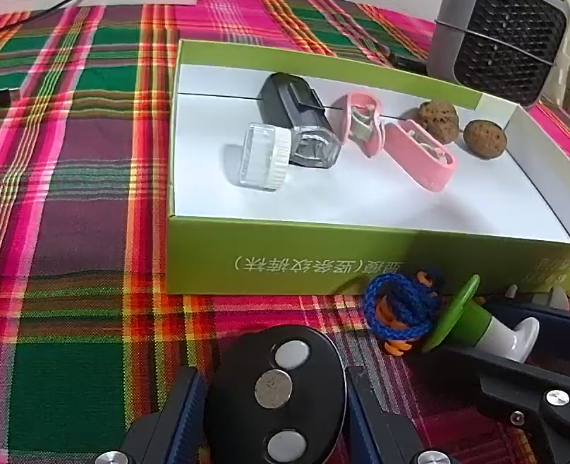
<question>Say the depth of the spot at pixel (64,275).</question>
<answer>5.5 in</answer>
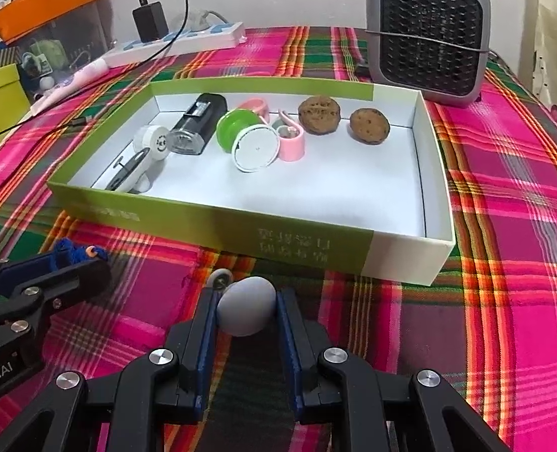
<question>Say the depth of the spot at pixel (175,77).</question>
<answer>13.1 in</answer>
